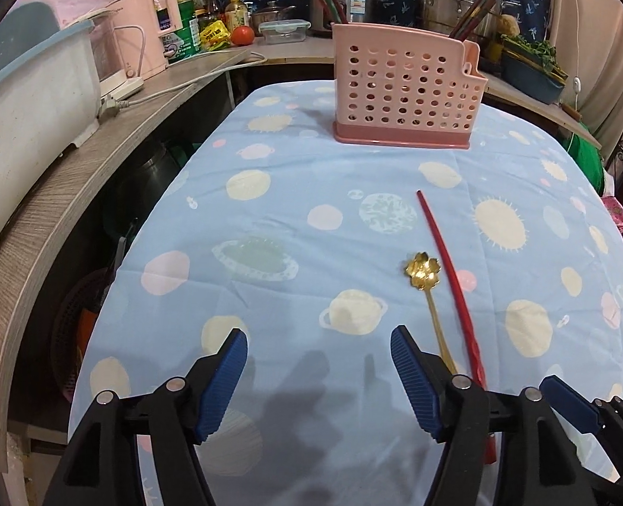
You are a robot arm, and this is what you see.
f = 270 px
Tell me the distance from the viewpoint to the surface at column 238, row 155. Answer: 29.2 cm from the camera.
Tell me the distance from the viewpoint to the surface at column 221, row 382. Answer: 8.2 cm from the camera.
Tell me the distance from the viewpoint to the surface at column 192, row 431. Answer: 5.6 cm from the camera.
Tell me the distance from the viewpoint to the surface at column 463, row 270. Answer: 18.8 cm from the camera.
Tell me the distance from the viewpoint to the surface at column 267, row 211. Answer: 23.3 cm from the camera.
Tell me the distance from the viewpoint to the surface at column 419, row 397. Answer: 7.8 cm from the camera.
